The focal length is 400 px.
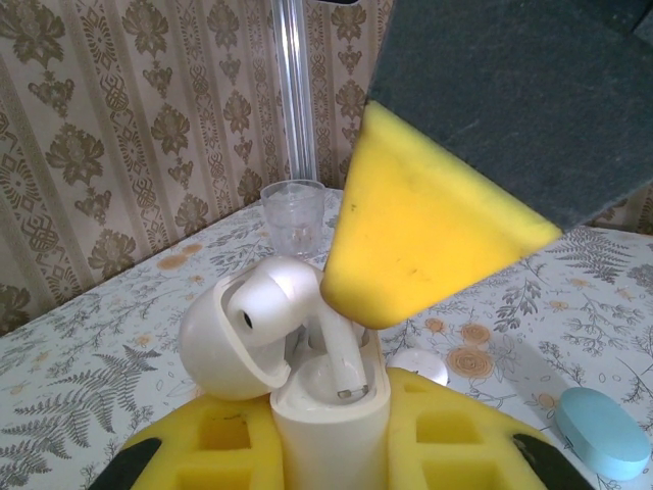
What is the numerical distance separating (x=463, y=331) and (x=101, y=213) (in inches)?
18.26

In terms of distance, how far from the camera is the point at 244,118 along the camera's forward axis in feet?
2.300

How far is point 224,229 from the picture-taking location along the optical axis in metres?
0.640

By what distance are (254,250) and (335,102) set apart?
0.360 meters

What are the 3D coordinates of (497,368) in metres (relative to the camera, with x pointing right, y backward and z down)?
(0.146, -0.344, 0.106)

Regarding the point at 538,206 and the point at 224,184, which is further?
the point at 224,184

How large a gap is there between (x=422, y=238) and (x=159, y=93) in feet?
1.943

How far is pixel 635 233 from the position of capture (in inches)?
21.32

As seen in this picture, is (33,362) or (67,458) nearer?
(67,458)

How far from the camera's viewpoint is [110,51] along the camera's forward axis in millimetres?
486

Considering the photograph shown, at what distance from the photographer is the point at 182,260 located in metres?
0.556

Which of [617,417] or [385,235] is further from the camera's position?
[617,417]

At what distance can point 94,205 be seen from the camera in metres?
0.504

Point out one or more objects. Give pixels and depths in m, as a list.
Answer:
- white charging case (332, 413): 0.063 m
- white disc (418, 362): 0.327 m

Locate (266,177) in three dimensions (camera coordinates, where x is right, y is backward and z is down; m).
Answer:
(-0.124, -0.782, -0.135)

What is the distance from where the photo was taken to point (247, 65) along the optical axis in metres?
0.684

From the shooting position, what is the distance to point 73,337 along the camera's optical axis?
0.419 meters

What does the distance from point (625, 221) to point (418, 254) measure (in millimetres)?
682
